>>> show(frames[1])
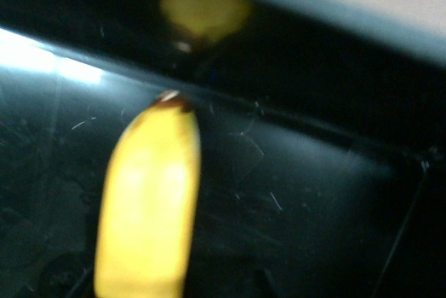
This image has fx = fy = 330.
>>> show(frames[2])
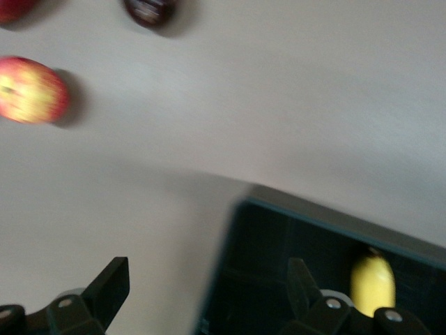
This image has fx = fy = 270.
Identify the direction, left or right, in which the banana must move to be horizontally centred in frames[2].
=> left
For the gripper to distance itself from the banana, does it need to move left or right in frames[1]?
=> right
